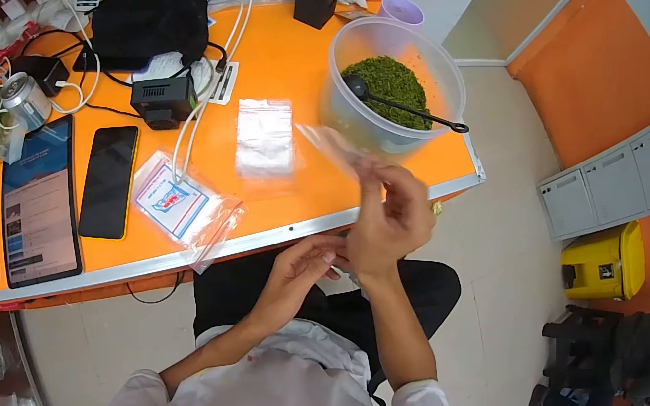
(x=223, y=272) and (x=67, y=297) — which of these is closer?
(x=223, y=272)

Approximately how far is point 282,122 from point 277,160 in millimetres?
59

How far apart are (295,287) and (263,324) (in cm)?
6.0

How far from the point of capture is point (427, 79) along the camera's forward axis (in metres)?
0.388

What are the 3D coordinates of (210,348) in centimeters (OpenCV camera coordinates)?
(-14.0, 18.7, 33.7)

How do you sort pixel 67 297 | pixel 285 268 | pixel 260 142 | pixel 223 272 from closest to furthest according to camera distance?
pixel 285 268 → pixel 260 142 → pixel 223 272 → pixel 67 297

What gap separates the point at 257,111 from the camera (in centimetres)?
40.0

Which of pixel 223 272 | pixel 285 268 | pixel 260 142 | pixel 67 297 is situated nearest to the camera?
pixel 285 268

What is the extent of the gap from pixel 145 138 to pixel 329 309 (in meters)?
0.584

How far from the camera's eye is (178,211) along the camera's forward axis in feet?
1.108

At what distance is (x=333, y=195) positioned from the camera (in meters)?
0.397

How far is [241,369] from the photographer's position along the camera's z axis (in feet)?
1.254

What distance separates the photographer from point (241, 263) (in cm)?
56.0

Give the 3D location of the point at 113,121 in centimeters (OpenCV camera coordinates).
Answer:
(-29.7, -11.9, 34.6)

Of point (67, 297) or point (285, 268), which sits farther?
point (67, 297)

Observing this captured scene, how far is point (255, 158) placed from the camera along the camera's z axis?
1.250ft

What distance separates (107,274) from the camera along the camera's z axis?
0.312 metres

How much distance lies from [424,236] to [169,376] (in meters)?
0.365

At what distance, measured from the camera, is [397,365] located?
374 mm

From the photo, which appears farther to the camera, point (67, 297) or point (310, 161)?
point (67, 297)

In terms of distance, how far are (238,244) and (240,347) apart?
0.422 ft

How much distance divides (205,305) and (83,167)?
0.367 m

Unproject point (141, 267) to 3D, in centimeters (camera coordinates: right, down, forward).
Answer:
(-22.6, 8.2, 32.3)
